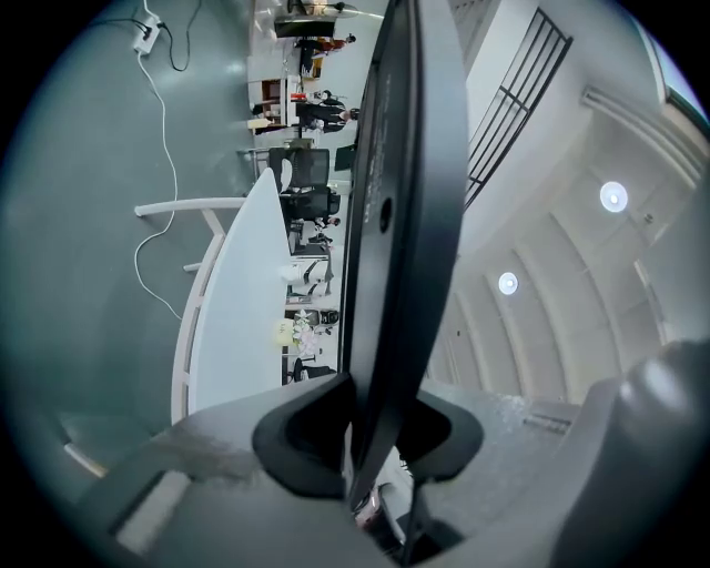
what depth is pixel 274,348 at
61.1 centimetres
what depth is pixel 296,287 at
300.8 centimetres
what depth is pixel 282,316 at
75.4 centimetres
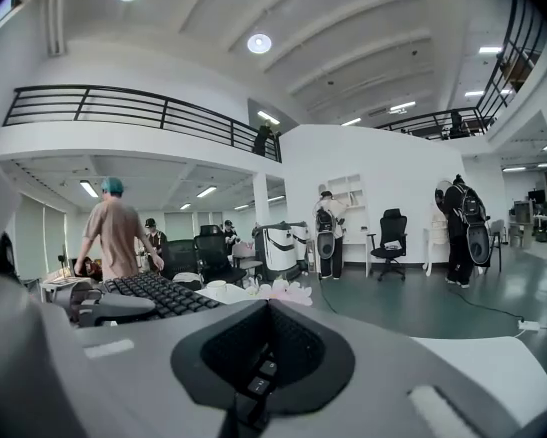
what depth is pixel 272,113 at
411.9 centimetres
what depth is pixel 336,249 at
222.1 centimetres
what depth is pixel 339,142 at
266.8 centimetres
